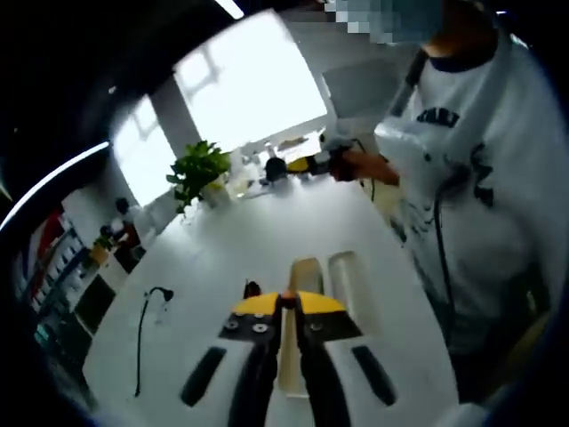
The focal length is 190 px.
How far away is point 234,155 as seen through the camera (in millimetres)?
1465

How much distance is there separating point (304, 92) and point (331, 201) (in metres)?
2.051

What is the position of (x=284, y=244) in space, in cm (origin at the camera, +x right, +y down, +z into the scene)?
(-1.2, 7.7, 43.8)

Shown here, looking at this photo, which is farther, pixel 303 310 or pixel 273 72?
pixel 273 72

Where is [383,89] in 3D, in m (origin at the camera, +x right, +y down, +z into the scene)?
(1.058, -1.381, 1.571)

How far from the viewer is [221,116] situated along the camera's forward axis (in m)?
2.207

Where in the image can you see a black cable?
[140,334]

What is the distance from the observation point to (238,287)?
1.207 feet

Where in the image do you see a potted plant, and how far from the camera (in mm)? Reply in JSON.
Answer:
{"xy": [197, 171], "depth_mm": 871}

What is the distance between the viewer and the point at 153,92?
1.943m

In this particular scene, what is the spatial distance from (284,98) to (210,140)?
120.9 centimetres

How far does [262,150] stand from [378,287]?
2.442 metres

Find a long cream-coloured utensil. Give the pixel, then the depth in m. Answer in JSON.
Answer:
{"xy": [290, 356], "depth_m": 0.203}

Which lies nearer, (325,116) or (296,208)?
(296,208)

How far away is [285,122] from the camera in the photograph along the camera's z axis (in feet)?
7.270

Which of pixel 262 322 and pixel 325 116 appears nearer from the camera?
pixel 262 322

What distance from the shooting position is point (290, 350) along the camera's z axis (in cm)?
21.2

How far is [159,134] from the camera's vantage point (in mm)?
2348

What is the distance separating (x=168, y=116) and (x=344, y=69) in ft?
8.520

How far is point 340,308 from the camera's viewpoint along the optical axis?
84 mm

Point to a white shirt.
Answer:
(480,178)

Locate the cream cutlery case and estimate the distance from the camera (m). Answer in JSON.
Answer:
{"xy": [351, 286], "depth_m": 0.269}
